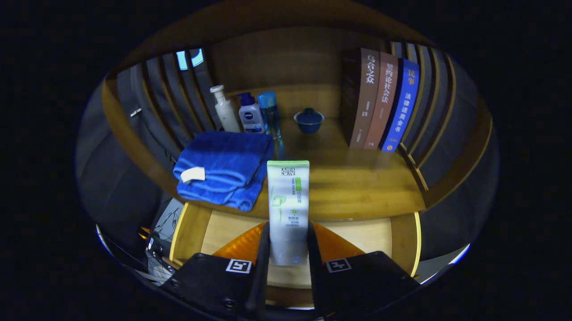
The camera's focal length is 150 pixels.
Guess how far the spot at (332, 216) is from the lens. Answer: 22.4 centimetres
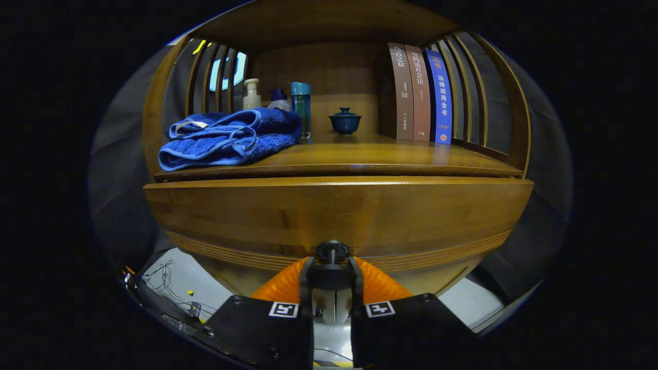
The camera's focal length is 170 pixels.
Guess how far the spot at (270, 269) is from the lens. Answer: 13.7 centimetres
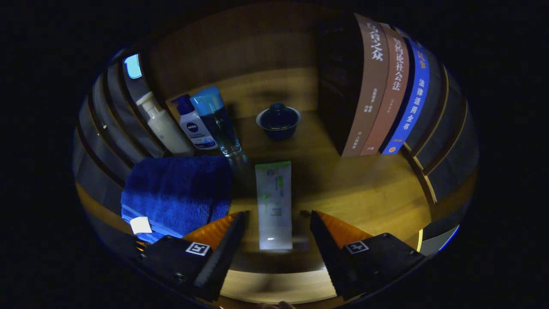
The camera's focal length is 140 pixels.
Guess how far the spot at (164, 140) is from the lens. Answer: 19.5 centimetres
